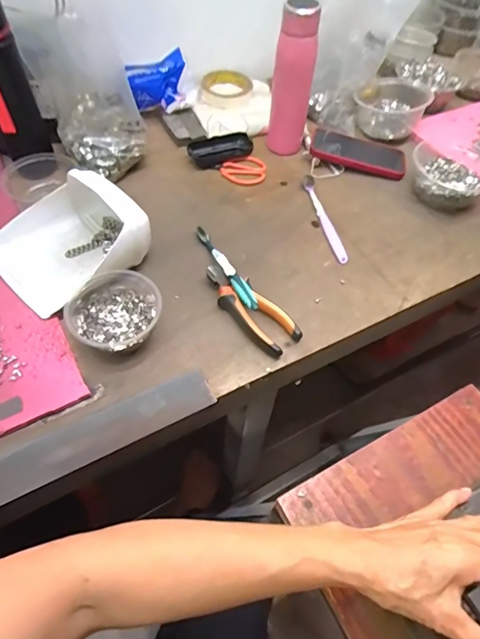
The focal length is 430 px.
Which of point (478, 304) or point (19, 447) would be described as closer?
point (19, 447)

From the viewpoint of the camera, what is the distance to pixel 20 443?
1.460 ft

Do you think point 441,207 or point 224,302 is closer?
point 224,302

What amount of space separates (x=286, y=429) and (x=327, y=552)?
0.709m

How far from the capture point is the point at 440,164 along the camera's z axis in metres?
0.700

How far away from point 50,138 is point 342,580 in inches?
28.13

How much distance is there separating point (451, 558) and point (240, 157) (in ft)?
2.082

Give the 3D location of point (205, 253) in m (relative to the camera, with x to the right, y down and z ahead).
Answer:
(-0.049, -0.094, 0.607)

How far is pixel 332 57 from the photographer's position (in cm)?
76.0

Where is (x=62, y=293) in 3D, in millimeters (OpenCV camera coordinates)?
(-257, -38, 622)

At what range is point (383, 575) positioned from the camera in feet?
1.038

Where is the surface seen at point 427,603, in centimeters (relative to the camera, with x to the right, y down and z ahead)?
(13.5, 20.5, 30.9)

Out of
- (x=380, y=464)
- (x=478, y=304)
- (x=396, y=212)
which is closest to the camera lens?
(x=380, y=464)

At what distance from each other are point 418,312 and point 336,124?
1.358 feet

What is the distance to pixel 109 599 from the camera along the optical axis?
0.990 ft

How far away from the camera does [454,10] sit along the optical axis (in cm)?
91.3

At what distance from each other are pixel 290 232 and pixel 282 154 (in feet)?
0.641

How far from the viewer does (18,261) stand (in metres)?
0.578

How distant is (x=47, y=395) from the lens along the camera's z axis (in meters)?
0.463

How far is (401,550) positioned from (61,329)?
419 mm

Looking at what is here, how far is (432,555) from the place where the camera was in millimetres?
320

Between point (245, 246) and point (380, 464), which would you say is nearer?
point (380, 464)

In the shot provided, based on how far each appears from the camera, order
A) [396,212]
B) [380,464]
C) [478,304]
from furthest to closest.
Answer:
[478,304] > [396,212] > [380,464]
